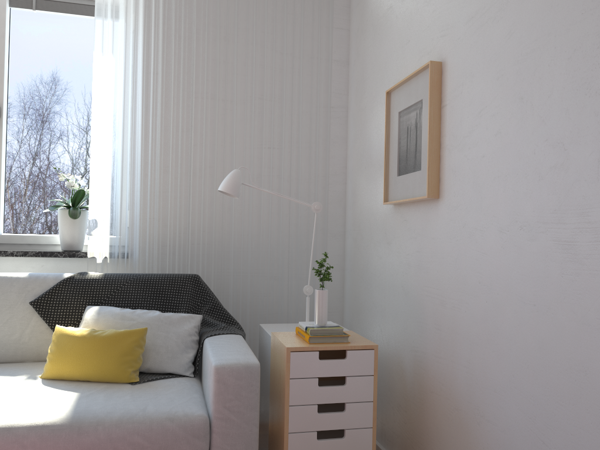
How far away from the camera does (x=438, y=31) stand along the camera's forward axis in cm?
202

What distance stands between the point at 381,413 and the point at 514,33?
5.69 ft

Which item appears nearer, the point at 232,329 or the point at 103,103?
the point at 232,329

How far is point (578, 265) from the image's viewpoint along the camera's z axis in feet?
4.24

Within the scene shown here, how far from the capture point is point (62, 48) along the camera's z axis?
9.64 ft

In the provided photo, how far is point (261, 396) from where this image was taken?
2.49 m

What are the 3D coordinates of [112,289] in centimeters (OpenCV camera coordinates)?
(-87, 26, 241)

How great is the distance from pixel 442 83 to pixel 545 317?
3.27 feet

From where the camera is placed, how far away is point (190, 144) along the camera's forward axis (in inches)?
109

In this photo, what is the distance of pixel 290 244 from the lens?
2927 mm

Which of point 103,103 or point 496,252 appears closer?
point 496,252

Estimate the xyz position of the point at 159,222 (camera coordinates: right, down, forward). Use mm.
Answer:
(-747, -62, 2754)

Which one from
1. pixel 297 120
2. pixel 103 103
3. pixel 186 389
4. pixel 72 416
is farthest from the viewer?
pixel 297 120

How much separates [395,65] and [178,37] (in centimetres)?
117

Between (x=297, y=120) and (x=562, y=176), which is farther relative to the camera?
(x=297, y=120)

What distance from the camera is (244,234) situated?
2853 millimetres

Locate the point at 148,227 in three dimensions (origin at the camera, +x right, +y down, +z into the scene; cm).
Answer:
(-80, -4, 273)

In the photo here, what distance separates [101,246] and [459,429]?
1.89m

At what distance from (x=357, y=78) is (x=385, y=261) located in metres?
1.11

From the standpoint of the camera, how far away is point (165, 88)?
8.98ft

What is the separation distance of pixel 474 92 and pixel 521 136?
12.5 inches

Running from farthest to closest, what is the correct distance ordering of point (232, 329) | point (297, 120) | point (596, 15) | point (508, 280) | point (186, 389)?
1. point (297, 120)
2. point (232, 329)
3. point (186, 389)
4. point (508, 280)
5. point (596, 15)

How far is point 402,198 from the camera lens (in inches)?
86.5
